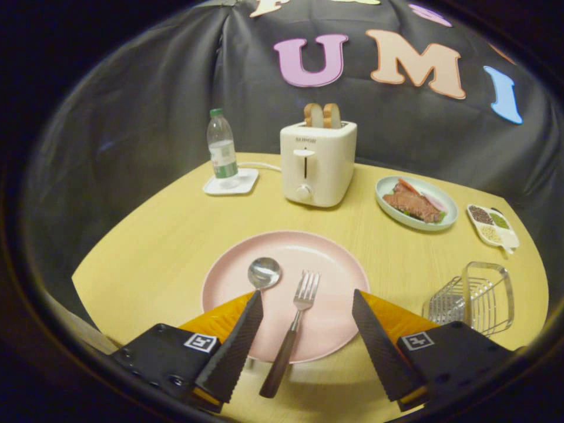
- nearest to cam (the spot at x=338, y=239|the spot at x=356, y=149): The spot at x=338, y=239.
- nearest to cam (the spot at x=382, y=103|the spot at x=312, y=133): The spot at x=312, y=133.
- nearest to cam (the spot at x=301, y=166|the spot at x=341, y=359): The spot at x=341, y=359.
- measured depth of the spot at x=305, y=322: 19.3 centimeters.
- Distance (the spot at x=305, y=322, the spot at x=312, y=133): 32.4 centimeters.
- 3D distance between the spot at x=301, y=166 and the spot at x=341, y=359: 35.5 centimeters.
- the spot at x=338, y=239–the spot at x=356, y=149 distance: 47.2 centimeters.
